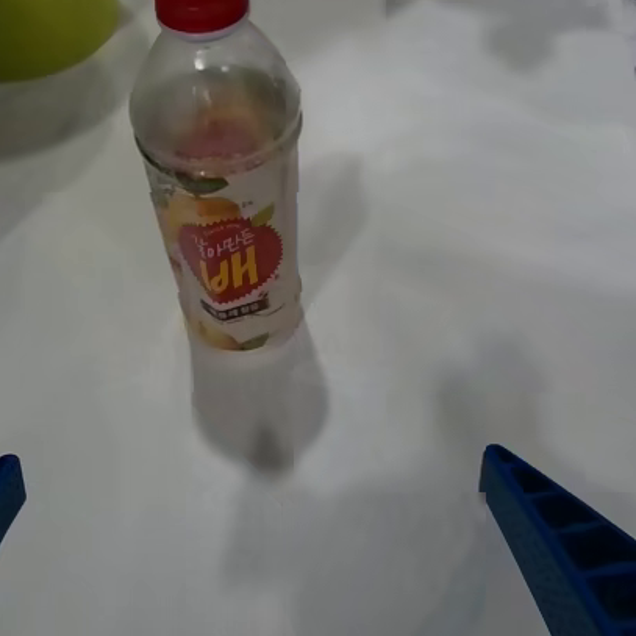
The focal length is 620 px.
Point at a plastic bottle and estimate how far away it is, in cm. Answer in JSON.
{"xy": [217, 127], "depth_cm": 21.9}
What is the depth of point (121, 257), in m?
0.388
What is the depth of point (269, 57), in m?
0.222
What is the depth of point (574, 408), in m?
0.312
